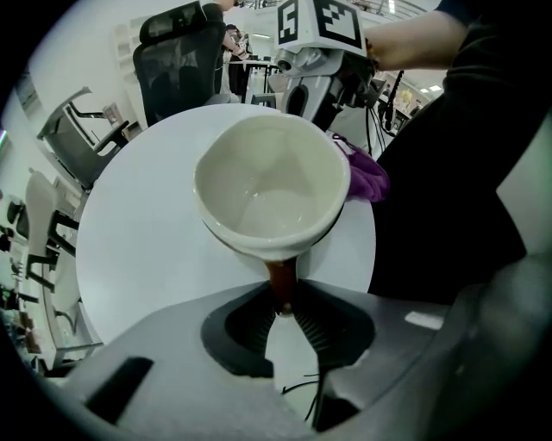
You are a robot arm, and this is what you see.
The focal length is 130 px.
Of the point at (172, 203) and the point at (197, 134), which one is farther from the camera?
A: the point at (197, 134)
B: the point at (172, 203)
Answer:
A: the point at (197, 134)
